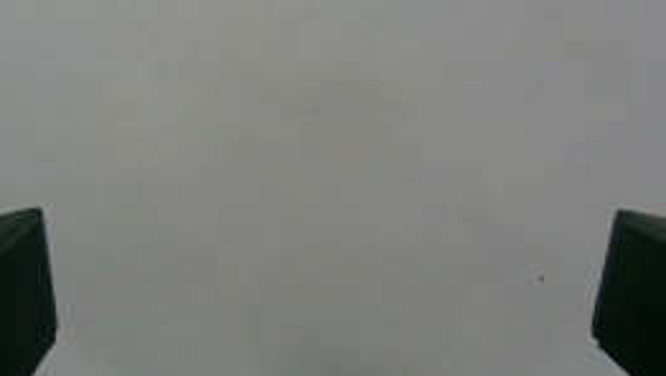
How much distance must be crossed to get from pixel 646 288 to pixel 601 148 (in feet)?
0.39

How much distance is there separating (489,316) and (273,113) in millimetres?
95

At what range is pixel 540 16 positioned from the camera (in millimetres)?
225

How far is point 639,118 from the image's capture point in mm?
205

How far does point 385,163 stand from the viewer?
0.609 ft

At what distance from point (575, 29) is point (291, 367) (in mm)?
167

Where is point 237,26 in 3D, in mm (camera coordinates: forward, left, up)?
(211, 37, 62)

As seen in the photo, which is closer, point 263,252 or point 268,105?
point 263,252

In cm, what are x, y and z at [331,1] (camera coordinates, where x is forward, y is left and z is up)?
(22.1, 0.1, 7.4)

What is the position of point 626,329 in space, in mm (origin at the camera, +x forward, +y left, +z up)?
(92, -46, -22)

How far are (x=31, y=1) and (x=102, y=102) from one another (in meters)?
0.06

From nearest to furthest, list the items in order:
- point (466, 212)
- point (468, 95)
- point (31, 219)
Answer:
point (31, 219), point (466, 212), point (468, 95)

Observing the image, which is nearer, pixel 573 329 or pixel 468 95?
pixel 573 329

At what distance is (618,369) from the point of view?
0.532ft

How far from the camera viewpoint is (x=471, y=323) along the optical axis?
0.533 feet

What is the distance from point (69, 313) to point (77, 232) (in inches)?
1.03

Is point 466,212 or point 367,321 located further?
point 466,212

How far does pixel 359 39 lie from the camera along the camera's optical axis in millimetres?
212

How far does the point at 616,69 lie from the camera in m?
0.21

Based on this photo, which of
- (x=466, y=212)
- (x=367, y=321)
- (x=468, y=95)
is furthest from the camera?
(x=468, y=95)

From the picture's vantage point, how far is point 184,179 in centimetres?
17.6

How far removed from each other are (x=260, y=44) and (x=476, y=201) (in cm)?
9.6

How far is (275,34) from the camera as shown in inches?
8.28
